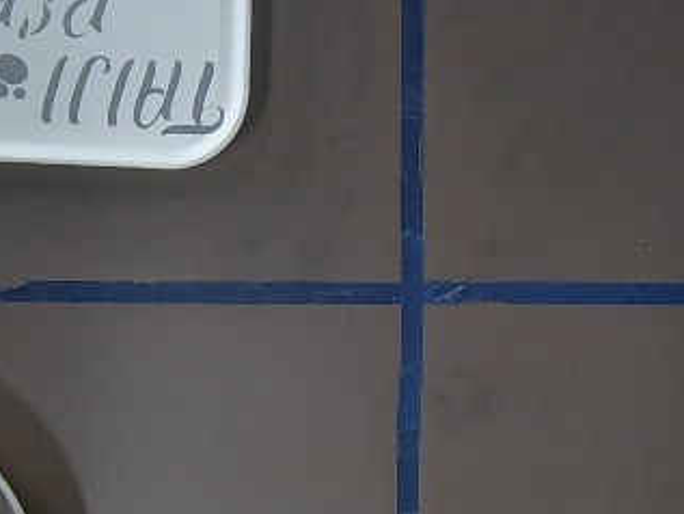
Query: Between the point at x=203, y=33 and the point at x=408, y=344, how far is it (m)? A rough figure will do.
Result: Roughly 0.16 meters in a straight line.
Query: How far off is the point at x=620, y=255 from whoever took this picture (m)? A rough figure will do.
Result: Roughly 0.45 meters from the viewpoint.
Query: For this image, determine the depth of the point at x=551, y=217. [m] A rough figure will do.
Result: I'd say 0.45 meters.
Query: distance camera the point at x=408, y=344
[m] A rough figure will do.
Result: It's roughly 0.45 meters from the lens.
